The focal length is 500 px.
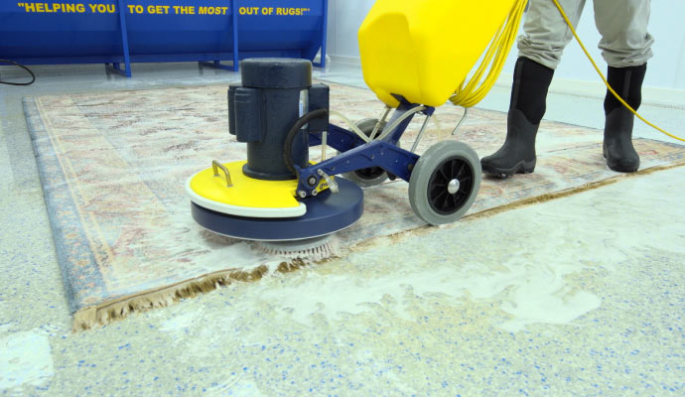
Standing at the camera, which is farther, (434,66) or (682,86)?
(682,86)

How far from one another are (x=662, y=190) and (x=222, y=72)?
12.9 ft

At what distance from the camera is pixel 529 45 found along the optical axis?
141cm

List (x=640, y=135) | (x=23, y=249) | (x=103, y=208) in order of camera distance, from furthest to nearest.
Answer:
(x=640, y=135), (x=103, y=208), (x=23, y=249)

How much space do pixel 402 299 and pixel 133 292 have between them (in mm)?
439

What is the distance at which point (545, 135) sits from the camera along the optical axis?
6.75 ft

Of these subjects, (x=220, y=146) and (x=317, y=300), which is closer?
(x=317, y=300)

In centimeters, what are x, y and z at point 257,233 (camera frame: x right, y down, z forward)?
(-15, 6, 89)

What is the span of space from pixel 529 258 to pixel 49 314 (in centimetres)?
85

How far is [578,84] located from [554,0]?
2595mm

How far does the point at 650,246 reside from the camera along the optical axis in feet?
3.42

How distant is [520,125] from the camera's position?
146 centimetres

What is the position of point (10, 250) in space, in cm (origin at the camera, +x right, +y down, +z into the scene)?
(-64, 10, 95)

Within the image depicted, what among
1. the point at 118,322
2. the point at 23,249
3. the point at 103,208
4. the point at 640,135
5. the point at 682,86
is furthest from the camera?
the point at 682,86

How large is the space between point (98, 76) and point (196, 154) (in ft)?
9.55

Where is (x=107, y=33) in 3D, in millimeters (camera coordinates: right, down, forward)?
(-1872, -1318, 3949)

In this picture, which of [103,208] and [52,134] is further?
[52,134]

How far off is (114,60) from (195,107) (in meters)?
2.16

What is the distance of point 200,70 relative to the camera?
471 cm

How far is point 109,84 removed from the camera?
351 cm

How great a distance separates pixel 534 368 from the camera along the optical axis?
0.67 meters

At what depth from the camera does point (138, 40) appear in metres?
4.14

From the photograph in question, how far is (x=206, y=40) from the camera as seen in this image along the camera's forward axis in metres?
4.46
